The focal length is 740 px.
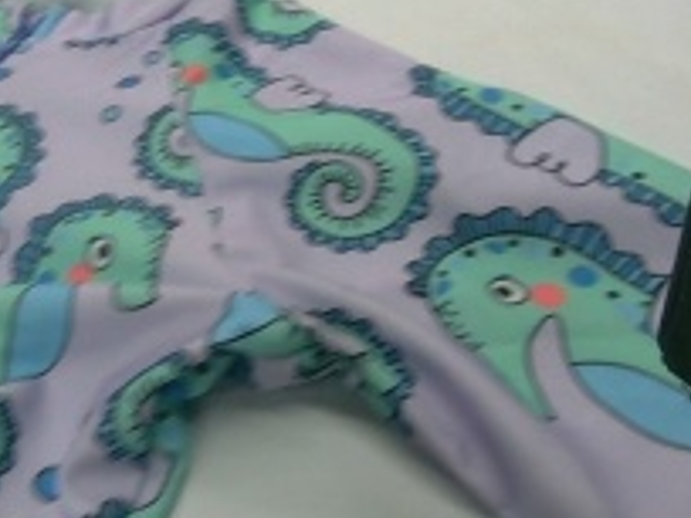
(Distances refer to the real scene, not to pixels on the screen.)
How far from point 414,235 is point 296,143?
47 millimetres

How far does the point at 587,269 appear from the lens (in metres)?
0.189

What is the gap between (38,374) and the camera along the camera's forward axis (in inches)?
7.02

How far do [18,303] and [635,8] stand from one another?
0.214 meters

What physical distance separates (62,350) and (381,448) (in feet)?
0.269

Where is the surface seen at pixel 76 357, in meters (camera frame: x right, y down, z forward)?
(-0.068, 0.025, 0.178)

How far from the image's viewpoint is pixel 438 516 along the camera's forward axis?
0.157 metres

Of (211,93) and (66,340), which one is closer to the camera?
(66,340)

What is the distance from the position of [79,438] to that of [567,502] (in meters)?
0.104

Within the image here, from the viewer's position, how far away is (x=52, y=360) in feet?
0.588

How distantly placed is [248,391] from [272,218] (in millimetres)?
50

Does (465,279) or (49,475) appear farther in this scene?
(465,279)

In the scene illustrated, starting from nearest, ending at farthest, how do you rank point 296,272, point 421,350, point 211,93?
point 421,350, point 296,272, point 211,93

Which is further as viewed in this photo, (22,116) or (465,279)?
(22,116)

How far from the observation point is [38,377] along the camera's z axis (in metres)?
0.178

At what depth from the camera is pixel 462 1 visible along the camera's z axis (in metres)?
0.262

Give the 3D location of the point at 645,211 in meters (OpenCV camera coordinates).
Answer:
(0.074, -0.012, 0.196)

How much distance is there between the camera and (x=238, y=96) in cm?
23.2

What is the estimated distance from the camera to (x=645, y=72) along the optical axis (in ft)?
0.759

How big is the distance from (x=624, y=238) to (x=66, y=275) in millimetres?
145

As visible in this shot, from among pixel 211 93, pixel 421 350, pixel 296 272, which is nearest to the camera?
pixel 421 350

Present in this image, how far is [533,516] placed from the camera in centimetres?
14.7

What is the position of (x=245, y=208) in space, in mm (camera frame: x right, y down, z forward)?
(-28, -14, 205)
